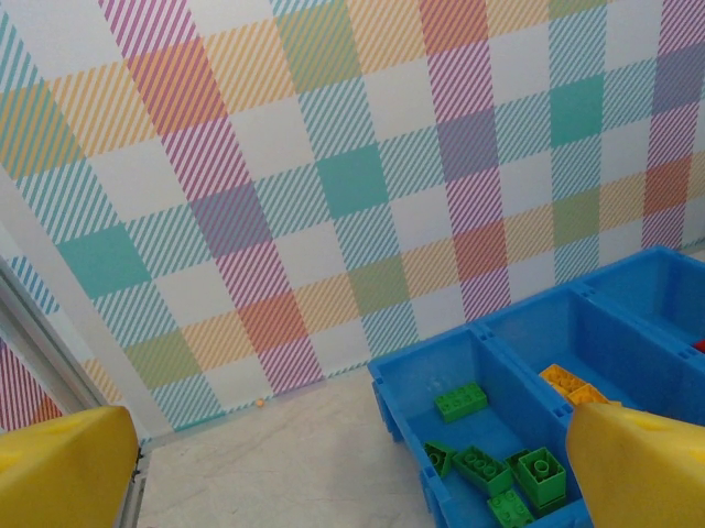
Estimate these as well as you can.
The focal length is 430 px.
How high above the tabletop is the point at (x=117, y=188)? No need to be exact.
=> Its height is 38cm.
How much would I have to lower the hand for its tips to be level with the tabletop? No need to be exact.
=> The tips are 42cm up.
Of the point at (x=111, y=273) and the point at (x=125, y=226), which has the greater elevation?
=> It's the point at (x=125, y=226).
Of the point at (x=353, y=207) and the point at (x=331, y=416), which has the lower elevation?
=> It's the point at (x=331, y=416).
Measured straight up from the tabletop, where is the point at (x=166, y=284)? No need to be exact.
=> It's 24cm up.
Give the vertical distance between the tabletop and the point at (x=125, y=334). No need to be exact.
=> Its height is 19cm.
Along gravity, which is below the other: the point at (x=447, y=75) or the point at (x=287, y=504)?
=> It's the point at (x=287, y=504).
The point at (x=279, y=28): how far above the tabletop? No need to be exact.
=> Its height is 50cm.
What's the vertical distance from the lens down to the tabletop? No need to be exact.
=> The camera is at 49cm.
